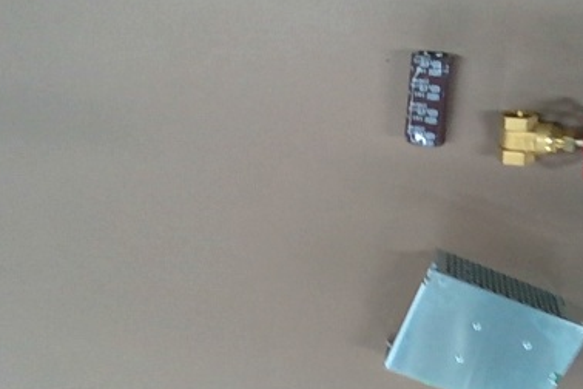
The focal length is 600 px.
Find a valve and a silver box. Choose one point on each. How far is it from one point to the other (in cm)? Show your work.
Valve: at (529, 138), depth ≈ 40.5 cm
Silver box: at (488, 338), depth ≈ 45.8 cm
Difference across the image ≈ 14.8 cm
Depth difference = 45.8 - 40.5 = 5.3 cm
Total distance = sqrt(difference across the image^2 + depth difference^2) = sqrt(14.8^2 + 5.3^2) = 15.7 cm
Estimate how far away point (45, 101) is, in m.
0.462
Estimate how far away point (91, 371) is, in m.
0.564
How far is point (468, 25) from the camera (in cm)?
40.7
